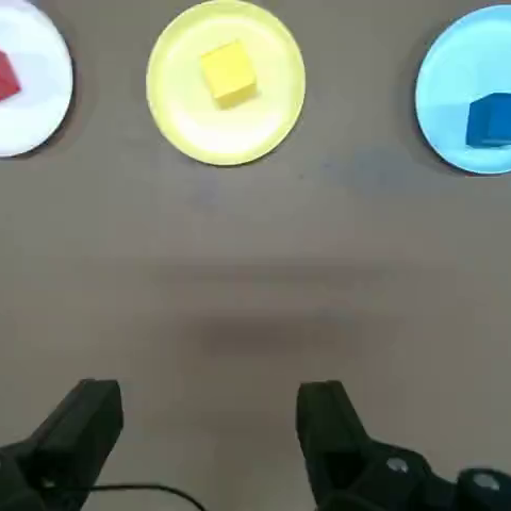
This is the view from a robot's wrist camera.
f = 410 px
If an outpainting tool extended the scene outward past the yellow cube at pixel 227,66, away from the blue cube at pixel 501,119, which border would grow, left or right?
Left
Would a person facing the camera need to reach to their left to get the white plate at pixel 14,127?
No
